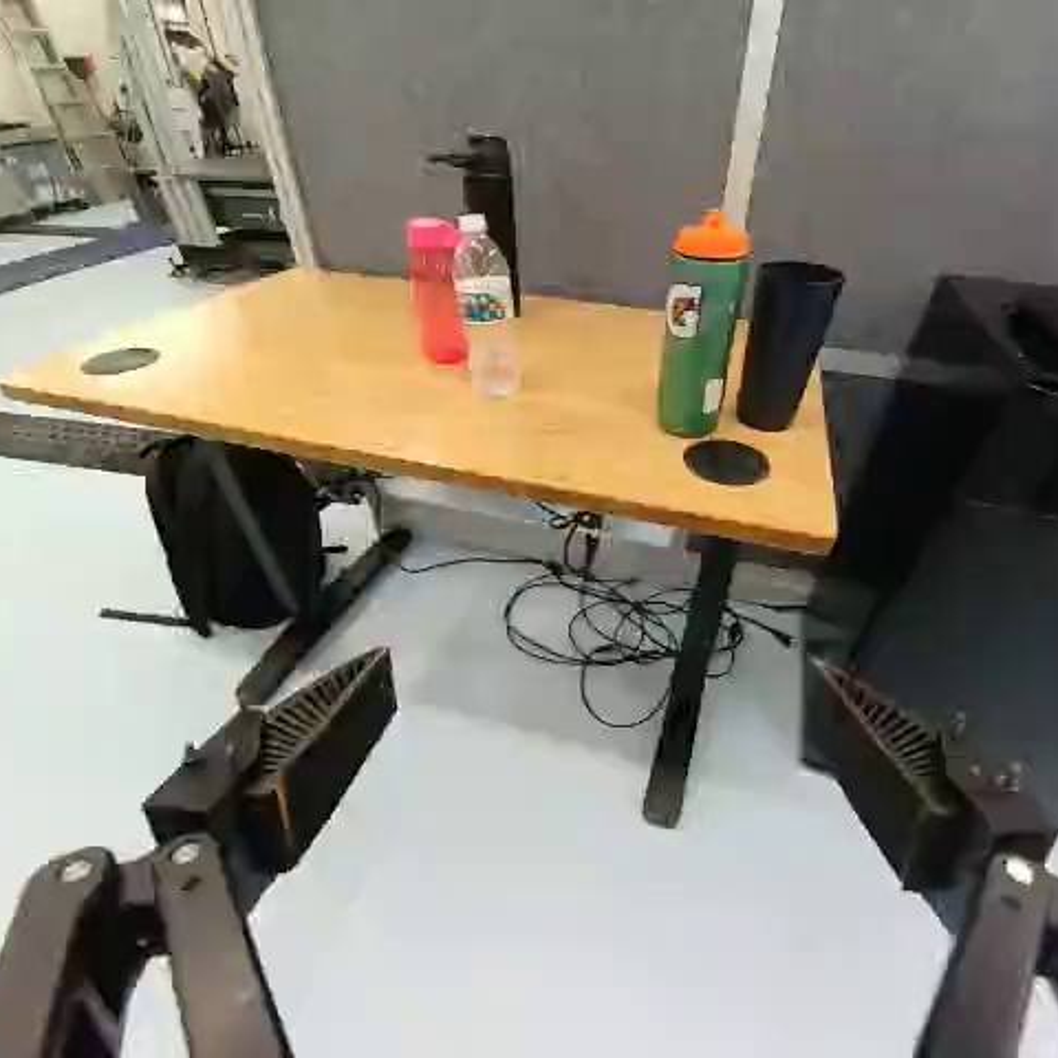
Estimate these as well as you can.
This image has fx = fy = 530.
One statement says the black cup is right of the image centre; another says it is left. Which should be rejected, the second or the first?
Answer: The second
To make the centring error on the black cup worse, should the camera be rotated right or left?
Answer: Left
